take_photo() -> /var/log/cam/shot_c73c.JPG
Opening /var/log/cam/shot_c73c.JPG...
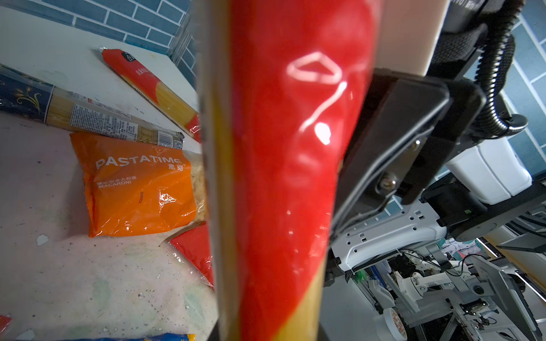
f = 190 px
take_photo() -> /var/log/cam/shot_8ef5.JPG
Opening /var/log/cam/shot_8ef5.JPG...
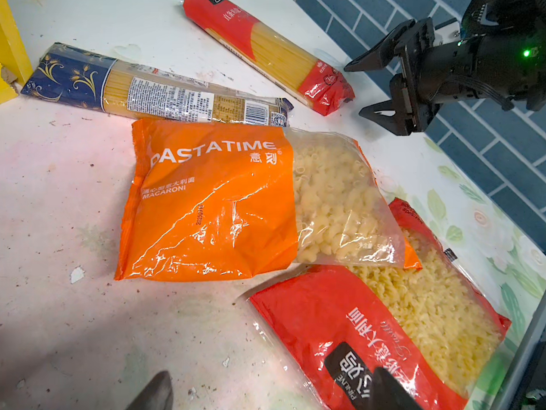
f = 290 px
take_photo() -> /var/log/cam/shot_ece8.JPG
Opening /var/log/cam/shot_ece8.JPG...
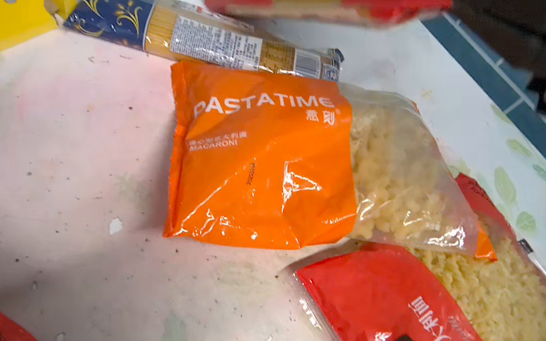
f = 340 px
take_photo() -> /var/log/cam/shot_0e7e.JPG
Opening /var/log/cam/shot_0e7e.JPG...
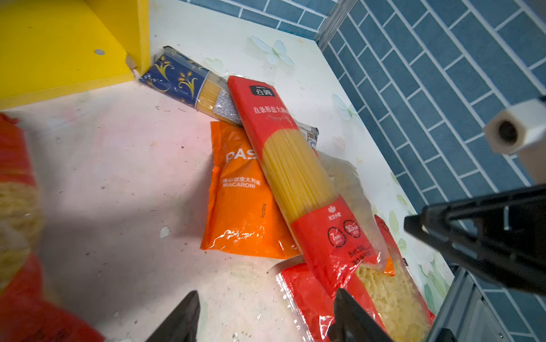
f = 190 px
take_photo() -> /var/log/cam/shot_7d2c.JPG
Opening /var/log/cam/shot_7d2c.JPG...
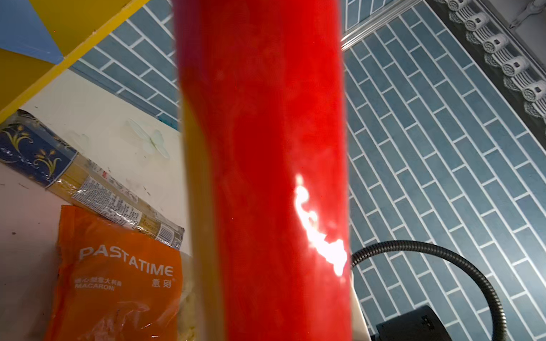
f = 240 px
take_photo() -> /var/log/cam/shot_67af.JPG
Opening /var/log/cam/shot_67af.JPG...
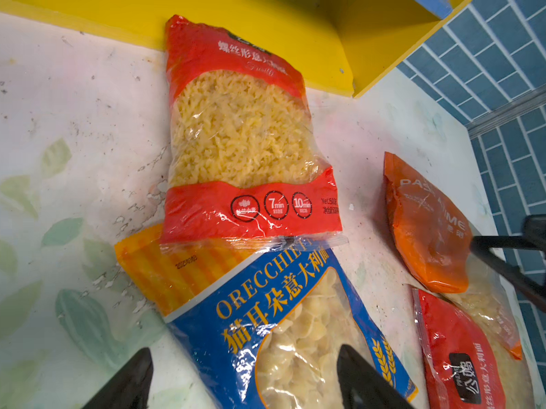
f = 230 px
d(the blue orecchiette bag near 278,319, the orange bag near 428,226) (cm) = 28
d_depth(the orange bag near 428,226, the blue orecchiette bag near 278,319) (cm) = 19
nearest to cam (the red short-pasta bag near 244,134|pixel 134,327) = pixel 134,327
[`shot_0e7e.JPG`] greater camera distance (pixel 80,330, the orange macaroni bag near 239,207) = orange macaroni bag near 239,207
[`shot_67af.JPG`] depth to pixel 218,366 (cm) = 13
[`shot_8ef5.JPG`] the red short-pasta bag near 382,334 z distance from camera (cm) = 24
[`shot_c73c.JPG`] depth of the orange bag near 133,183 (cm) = 29
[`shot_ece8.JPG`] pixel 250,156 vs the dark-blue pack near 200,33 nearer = pixel 250,156
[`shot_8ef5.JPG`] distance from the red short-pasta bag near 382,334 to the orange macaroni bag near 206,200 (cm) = 18
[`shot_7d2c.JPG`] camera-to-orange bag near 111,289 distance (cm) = 27
